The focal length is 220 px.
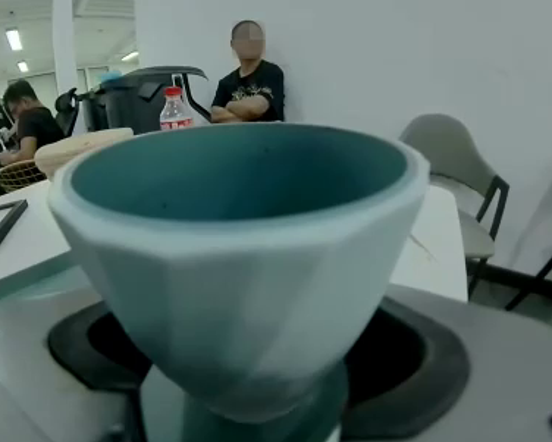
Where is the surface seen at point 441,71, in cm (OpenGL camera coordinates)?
(75.6, 60.3, -72.3)

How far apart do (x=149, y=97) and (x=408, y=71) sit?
1325 millimetres

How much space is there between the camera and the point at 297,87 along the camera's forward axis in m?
1.118

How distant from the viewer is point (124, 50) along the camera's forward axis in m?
3.529

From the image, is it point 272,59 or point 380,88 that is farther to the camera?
point 272,59

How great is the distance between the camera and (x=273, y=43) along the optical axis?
1.036m

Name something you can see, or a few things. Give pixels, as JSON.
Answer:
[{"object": "cup", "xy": [242, 243]}]

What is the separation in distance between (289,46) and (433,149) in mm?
926

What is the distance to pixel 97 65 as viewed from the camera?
3604 mm

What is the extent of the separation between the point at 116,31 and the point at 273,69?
463.4 cm

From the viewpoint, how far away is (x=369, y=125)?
1.030m

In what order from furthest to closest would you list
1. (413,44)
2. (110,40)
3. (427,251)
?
1. (110,40)
2. (413,44)
3. (427,251)

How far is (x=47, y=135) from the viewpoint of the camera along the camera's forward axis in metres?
0.884

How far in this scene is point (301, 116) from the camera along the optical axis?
1199 mm

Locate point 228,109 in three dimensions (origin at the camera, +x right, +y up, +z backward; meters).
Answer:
(-0.258, 0.612, -1.093)

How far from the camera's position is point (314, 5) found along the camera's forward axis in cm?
81.1

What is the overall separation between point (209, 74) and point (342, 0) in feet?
3.593

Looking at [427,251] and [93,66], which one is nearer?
[427,251]
